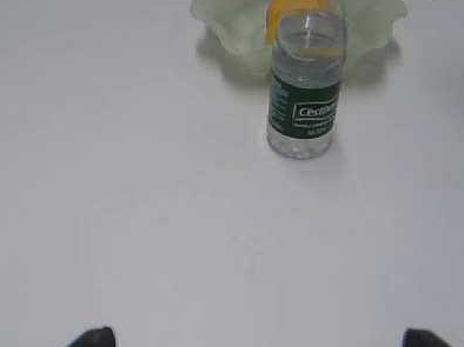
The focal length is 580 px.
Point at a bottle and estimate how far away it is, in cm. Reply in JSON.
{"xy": [310, 37], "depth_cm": 43.1}
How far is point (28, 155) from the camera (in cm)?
49.2
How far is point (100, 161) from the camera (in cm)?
49.1
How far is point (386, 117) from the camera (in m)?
0.550
